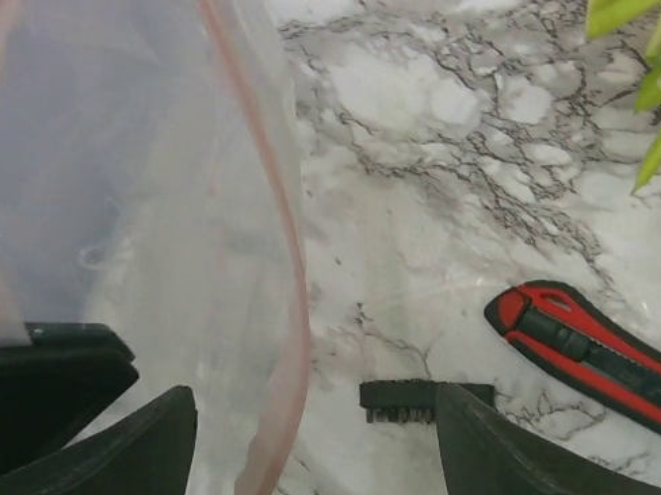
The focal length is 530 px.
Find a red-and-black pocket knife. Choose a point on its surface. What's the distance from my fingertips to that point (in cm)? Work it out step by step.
Where the fingertips would meet: pixel (313, 397), depth ≈ 14.9 cm
Red-and-black pocket knife: pixel (543, 318), depth ≈ 25.4 cm
Ahead = object depth - fingertip depth = 25.4 - 14.9 = 10.5 cm
Right of the fingertips ≈ 10.6 cm
Down from the fingertips ≈ -2.4 cm
Distance = √(ahead² + right² + down²) = √(10.5² + 10.6² + (-2.4)²) = 15.1 cm
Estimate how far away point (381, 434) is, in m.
0.311
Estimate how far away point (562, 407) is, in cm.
26.2
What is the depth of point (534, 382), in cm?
27.0
